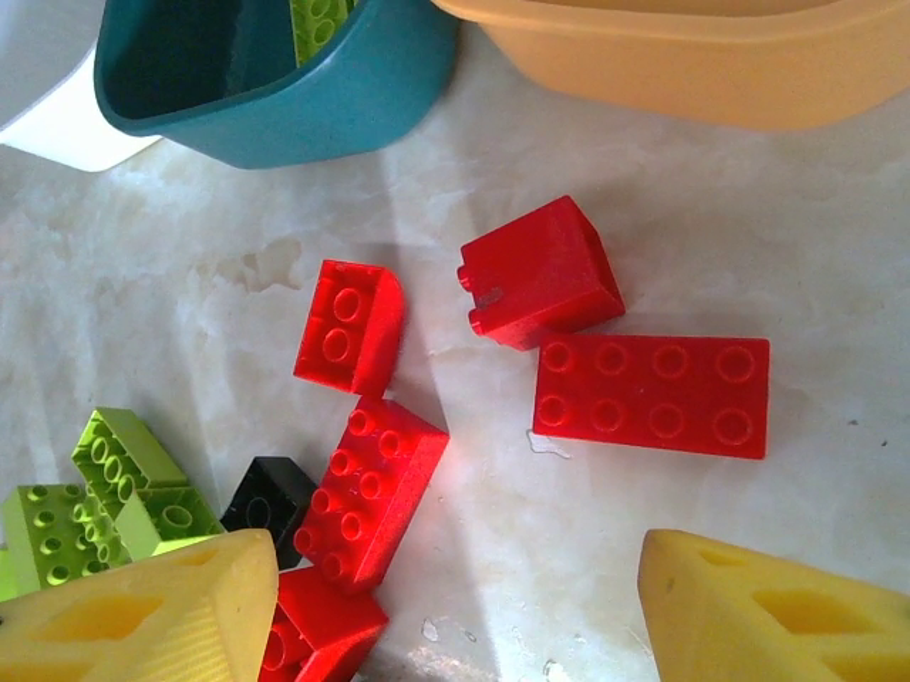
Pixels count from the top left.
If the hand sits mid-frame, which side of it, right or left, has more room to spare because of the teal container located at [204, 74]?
Right
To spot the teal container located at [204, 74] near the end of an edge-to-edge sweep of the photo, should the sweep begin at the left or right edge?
Right
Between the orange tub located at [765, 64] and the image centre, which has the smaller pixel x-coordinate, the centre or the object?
The centre
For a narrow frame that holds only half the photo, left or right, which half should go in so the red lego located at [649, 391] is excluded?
Left
